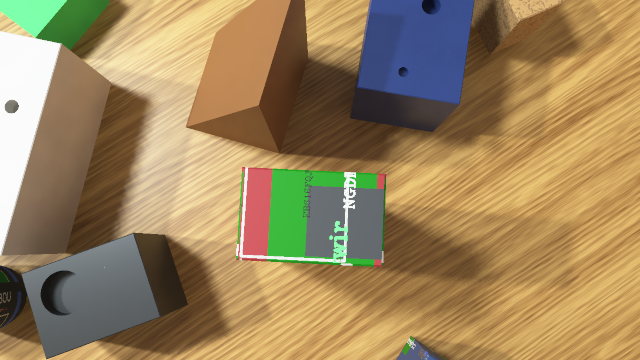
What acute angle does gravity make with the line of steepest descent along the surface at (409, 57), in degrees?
about 90°
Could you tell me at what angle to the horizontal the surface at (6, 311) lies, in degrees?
about 85°
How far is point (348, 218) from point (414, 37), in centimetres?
about 12.5 centimetres
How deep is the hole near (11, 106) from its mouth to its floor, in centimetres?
about 0.8 centimetres
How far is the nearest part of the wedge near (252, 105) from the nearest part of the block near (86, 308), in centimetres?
about 7.2 centimetres
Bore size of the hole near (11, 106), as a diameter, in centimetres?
about 0.8 centimetres
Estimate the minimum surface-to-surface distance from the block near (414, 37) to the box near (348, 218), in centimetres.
about 5.3 centimetres
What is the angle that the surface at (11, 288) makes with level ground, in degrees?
about 84°
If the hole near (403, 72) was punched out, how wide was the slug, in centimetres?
about 0.6 centimetres
